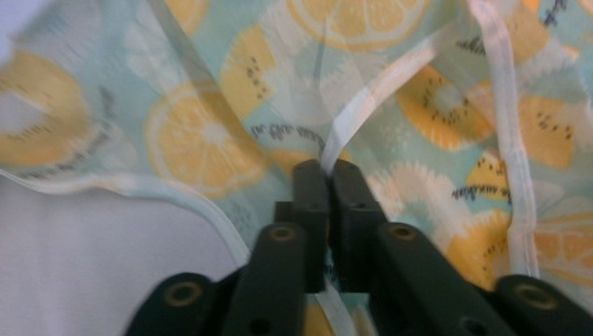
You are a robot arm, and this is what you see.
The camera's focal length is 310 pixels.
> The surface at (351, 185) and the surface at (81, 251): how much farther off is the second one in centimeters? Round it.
About 2 cm.
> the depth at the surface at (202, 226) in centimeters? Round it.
About 11 cm.
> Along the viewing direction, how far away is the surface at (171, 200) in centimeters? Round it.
About 11 cm.
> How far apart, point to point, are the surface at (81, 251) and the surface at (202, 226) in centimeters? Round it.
About 4 cm.
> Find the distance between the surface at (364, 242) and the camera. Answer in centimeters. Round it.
About 8 cm.
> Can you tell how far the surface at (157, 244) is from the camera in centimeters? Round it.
About 11 cm.
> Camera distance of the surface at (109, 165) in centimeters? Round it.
About 10 cm.
